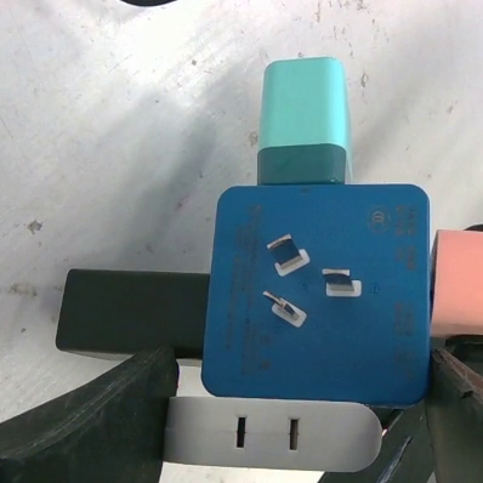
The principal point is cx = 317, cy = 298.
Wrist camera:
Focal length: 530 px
Using a camera-centered coordinate system with x right, y down, z forward, where is the blue cube socket, in centimeters?
0.1, 1.1, 13.8
where is the white plug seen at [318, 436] relative to the camera? answer as x, y, z in centimeters, using x right, y down, z forward.
0.0, 3.2, 12.3
